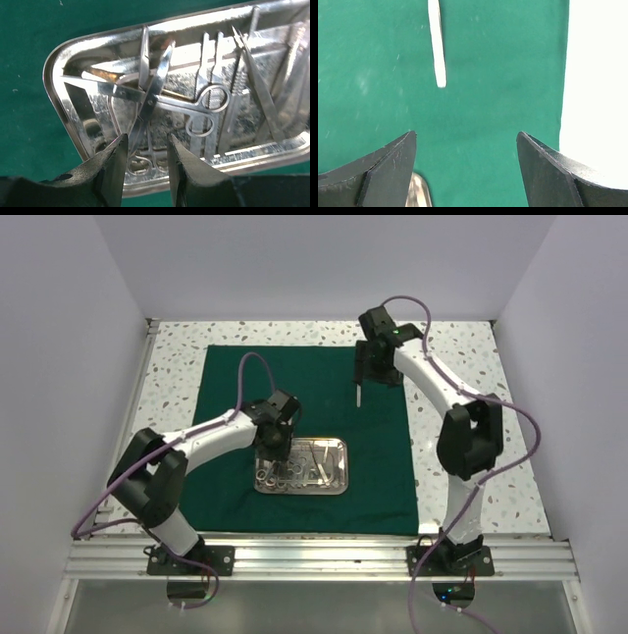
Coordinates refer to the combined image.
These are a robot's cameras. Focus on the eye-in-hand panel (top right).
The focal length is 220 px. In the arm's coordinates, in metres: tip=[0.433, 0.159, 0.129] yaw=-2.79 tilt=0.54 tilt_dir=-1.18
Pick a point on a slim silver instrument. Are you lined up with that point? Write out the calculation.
Slim silver instrument: at (435, 34)
Going straight down, the gripper lands at: (468, 94)
Gap right in the image ~ -0.034 m
Gap up in the image ~ 0.065 m
Image right, in the arm's axes = (cos(yaw), sin(yaw)) = (cos(-2.79), sin(-2.79)) = (-0.939, -0.344)
Image up, in the arm's axes = (-sin(yaw), cos(yaw)) = (0.344, -0.939)
Move = gap right * image right + gap up * image up = -0.034 * (-0.939, -0.344) + 0.065 * (0.344, -0.939) = (0.054, -0.049) m
Target = tip + move = (0.433, 0.159) + (0.054, -0.049) = (0.487, 0.110) m
Distance to move = sqrt(0.054**2 + (-0.049)**2) = 0.073 m
Lined up (within 0.02 m)? 0.073 >= 0.02, so no
